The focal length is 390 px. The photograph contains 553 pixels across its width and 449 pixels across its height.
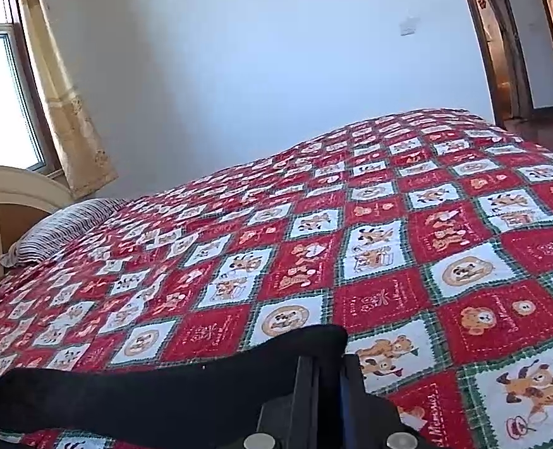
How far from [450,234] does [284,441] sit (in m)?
0.420

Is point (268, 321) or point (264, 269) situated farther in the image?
point (264, 269)

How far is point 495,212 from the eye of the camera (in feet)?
1.441

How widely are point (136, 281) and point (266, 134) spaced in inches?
73.95

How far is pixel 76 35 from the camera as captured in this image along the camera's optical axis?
2.348 m

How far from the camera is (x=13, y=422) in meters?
0.345

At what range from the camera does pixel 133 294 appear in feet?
2.086

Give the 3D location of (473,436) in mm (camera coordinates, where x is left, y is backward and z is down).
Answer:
(-99, -159, 108)

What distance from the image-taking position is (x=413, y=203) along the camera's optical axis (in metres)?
0.570

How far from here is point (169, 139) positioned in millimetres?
2552

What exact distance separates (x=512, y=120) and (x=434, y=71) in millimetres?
2078

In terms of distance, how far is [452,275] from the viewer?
349 millimetres

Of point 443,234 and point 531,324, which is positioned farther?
point 443,234

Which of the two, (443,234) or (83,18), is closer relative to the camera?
(443,234)

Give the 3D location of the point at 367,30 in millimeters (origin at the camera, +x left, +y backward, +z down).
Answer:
(-514, -2108, -1193)

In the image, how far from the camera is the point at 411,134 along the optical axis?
0.955m

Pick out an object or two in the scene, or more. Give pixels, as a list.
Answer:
- pants (117, 408)

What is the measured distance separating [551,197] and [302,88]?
2.057 meters
